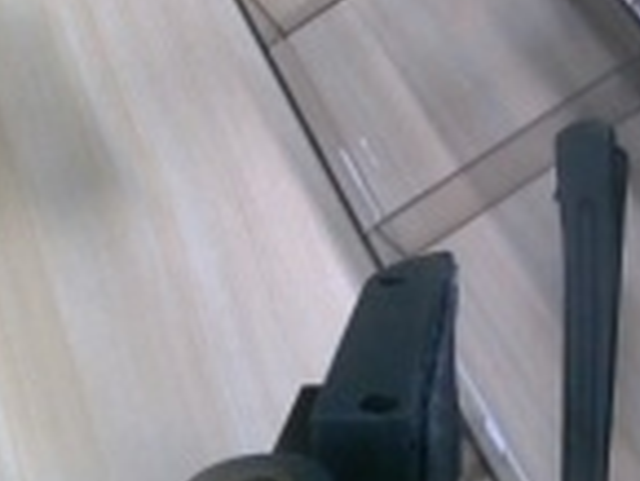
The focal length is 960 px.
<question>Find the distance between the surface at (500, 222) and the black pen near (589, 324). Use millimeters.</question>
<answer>64 millimeters.</answer>
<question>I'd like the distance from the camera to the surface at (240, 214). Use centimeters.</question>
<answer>26.8 centimeters.</answer>
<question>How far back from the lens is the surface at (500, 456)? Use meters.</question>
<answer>0.211 meters.</answer>
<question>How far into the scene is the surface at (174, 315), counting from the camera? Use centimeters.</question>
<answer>26.2 centimeters.</answer>
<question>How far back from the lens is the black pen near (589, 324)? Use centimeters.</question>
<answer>17.4 centimeters.</answer>
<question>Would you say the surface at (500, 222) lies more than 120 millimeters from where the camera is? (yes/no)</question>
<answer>Yes.</answer>
